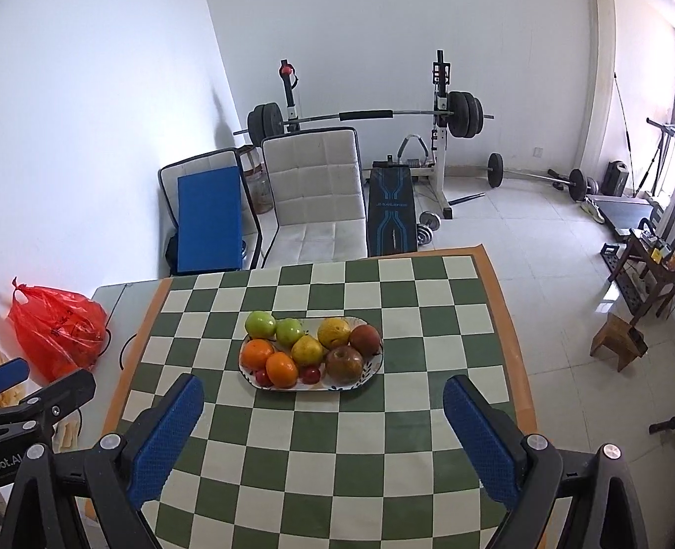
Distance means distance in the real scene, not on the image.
**Question:** Checking: how far is the spot at (296, 42) from the spot at (199, 212)? Use a full sentence.
**Answer:** The real-world distance between the spot at (296, 42) and the spot at (199, 212) is approximately 145.8 cm.

**Question:** Can you see whether the spot at (407, 411) or the spot at (463, 433) is farther from the camera? Use a full sentence.
**Answer:** Between the spot at (407, 411) and the spot at (463, 433), the more distant from the lens is the spot at (407, 411).

**Question:** Which one is more in the foreground, the spot at (503, 513) or the spot at (199, 212)? Use a full sentence.
**Answer:** The spot at (503, 513) and the spot at (199, 212) differ in depth, and the closer of them is the spot at (503, 513).

**Question:** What is the depth value of the spot at (100, 111)? Use a full sentence.
**Answer:** The distance from the camera to the spot at (100, 111) is 74.1 cm.

